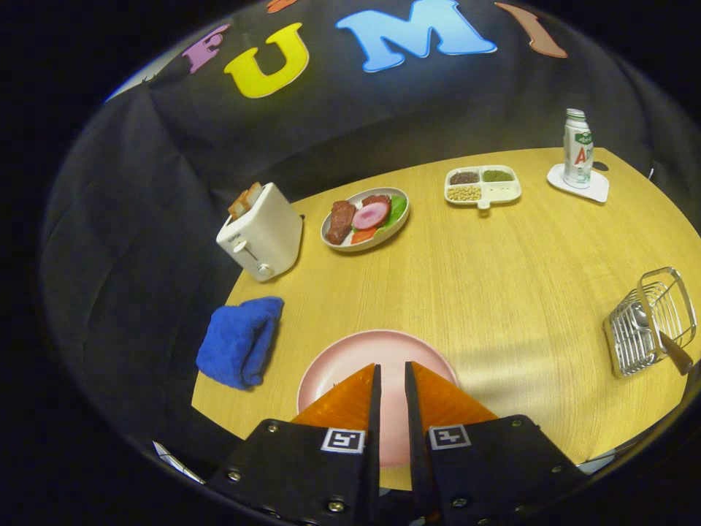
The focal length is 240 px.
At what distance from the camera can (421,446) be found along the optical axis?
0.06 m

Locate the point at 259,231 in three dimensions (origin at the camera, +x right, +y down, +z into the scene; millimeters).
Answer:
(-173, -67, 427)

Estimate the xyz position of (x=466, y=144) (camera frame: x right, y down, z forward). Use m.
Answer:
(0.296, -0.379, 0.520)

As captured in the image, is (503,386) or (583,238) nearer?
(503,386)

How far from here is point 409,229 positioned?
421 mm

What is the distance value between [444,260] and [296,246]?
0.31 meters

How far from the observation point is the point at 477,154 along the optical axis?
1.759 ft

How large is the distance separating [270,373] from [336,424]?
11.25 inches

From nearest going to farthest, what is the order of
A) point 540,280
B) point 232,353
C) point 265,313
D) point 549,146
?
point 540,280 → point 232,353 → point 265,313 → point 549,146

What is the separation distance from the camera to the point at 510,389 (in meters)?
0.16

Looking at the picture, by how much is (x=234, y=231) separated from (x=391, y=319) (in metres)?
0.34

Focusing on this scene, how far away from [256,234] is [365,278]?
227mm

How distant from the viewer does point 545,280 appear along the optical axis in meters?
0.23

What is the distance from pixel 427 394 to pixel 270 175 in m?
0.82

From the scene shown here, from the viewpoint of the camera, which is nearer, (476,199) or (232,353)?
(232,353)

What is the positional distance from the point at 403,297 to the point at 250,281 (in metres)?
0.39

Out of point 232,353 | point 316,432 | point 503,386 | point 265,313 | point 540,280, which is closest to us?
point 316,432

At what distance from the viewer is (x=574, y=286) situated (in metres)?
0.20

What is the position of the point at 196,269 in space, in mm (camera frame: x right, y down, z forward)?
(-587, 18, 765)

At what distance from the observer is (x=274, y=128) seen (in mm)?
589

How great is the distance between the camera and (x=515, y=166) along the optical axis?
17.21 inches

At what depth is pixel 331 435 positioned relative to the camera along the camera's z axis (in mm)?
63

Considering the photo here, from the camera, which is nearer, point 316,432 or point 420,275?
point 316,432
